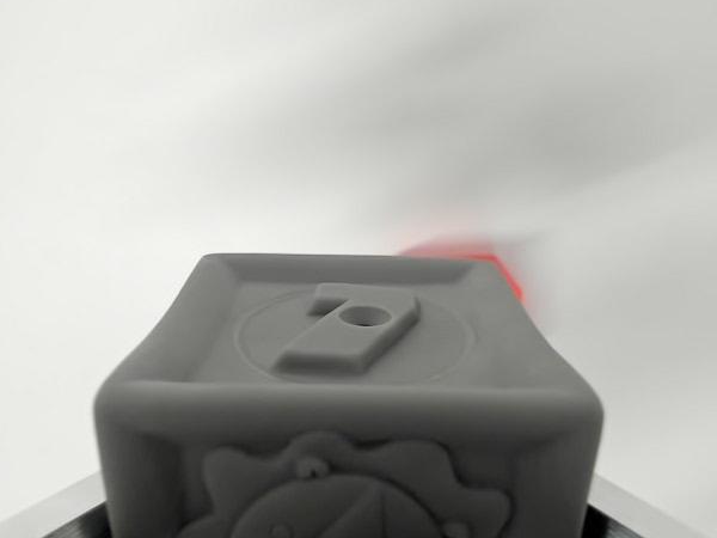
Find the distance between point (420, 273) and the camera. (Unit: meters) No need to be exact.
0.11 m
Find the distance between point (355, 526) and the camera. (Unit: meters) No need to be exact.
0.07 m
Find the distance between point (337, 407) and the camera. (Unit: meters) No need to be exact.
0.07 m
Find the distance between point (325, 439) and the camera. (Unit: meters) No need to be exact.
0.07 m
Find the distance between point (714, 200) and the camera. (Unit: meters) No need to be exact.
0.28 m
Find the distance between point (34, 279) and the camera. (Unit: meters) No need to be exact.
0.30 m
